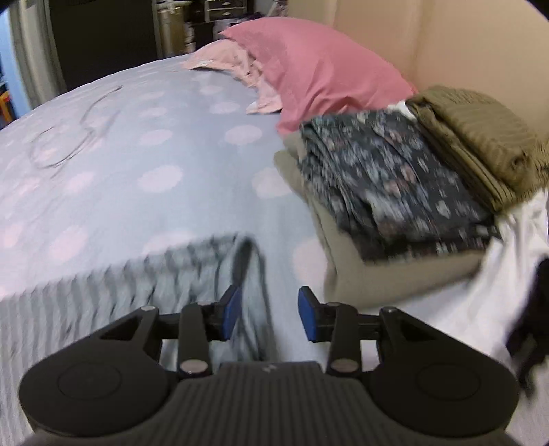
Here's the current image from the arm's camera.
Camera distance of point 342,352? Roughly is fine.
63 mm
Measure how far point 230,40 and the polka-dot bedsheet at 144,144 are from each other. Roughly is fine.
570 mm
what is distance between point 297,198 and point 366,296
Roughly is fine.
173 mm
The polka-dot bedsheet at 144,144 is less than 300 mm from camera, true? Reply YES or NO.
NO
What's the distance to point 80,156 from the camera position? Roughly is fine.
420 mm
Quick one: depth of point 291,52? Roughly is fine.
462 mm
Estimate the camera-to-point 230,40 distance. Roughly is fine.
702 mm
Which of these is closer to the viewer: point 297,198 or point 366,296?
Point 366,296
